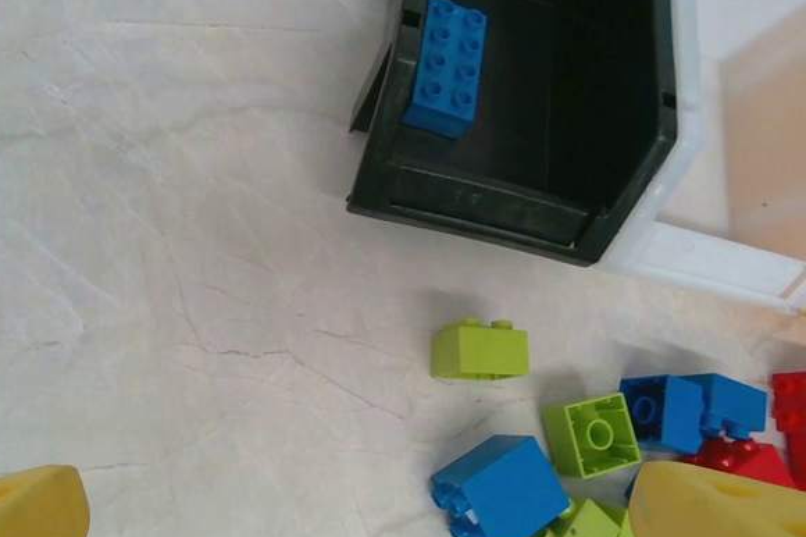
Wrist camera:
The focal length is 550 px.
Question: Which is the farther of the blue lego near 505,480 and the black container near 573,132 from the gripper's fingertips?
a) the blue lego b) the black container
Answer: b)

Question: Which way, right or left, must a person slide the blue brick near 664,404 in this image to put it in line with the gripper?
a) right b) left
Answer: b)

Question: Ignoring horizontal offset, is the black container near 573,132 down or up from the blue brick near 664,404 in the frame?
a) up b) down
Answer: a)

